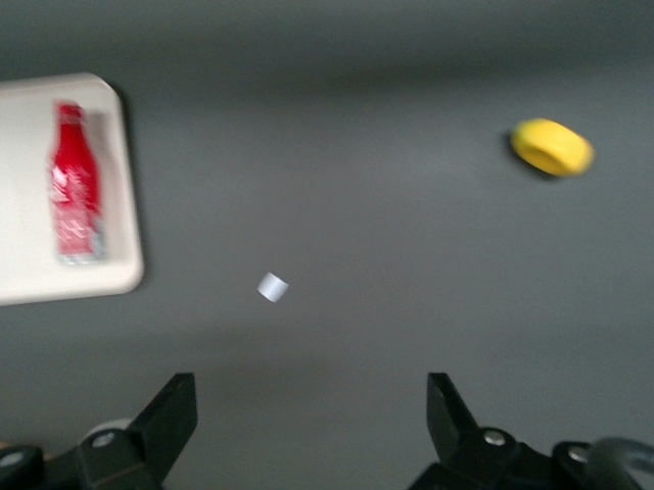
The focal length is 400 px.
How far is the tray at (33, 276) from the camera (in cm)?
51.8
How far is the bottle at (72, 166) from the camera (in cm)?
50.3
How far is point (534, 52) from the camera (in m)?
0.487
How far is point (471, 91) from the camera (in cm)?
49.1
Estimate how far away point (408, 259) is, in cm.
50.5
